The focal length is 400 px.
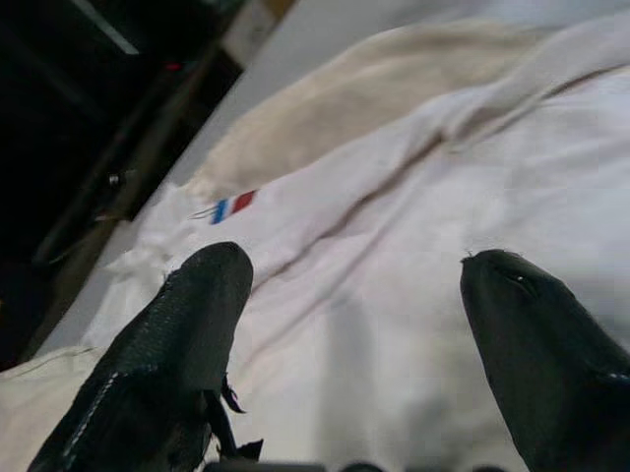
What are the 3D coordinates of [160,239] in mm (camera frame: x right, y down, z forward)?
(-156, 2, 390)

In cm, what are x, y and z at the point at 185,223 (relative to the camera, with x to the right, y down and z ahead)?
(-12.5, -1.3, 37.2)

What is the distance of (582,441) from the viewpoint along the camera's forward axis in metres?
0.062

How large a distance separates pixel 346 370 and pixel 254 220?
0.516ft

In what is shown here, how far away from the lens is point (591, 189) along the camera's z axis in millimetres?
140

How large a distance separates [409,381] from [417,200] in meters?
0.086

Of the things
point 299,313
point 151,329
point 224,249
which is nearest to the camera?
point 151,329

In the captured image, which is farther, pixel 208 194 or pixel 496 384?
pixel 208 194

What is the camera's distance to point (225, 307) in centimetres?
8.8

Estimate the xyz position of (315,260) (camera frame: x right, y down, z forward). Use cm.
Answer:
(-0.2, 1.2, 21.3)

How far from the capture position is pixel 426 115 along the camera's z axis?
21.1 centimetres

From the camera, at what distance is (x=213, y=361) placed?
0.079 m

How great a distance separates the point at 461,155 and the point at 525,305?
0.412ft

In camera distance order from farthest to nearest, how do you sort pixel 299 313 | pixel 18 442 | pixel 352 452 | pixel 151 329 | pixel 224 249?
1. pixel 18 442
2. pixel 299 313
3. pixel 352 452
4. pixel 224 249
5. pixel 151 329

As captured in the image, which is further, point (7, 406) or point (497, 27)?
point (7, 406)

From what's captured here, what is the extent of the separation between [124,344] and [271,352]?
5.29 inches

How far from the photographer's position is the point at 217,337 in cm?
8.1

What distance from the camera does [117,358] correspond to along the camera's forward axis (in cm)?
6.1

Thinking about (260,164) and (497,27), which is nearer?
(497,27)

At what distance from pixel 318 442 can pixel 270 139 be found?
0.274 metres

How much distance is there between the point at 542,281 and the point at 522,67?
143 millimetres

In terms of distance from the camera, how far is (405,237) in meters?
0.180

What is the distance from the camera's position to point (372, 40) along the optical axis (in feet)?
0.985
